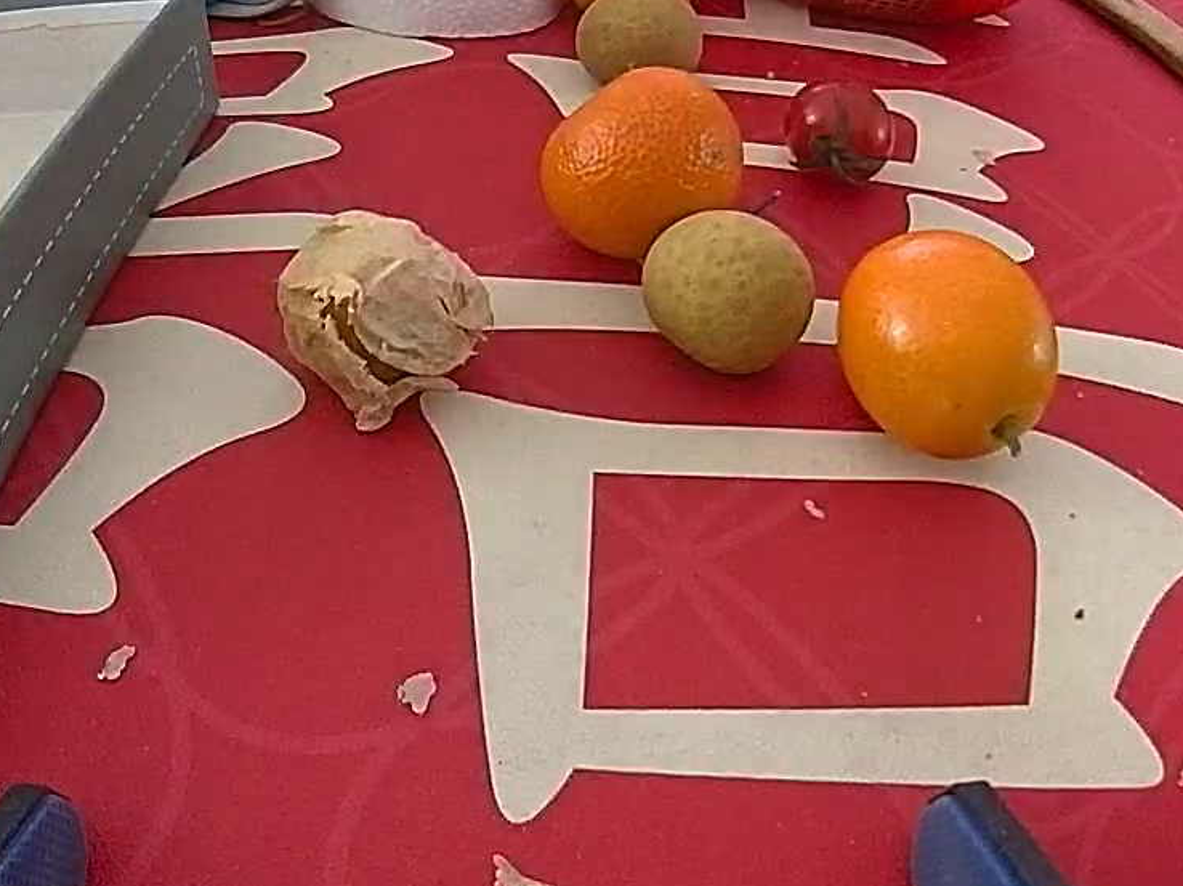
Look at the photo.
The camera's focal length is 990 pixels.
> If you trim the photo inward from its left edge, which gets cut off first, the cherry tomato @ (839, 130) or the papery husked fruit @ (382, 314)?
The papery husked fruit.
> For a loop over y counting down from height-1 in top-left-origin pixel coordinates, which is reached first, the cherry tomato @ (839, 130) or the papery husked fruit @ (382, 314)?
The papery husked fruit.
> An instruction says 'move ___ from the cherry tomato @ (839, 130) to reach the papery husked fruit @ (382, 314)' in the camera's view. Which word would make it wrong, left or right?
Right.
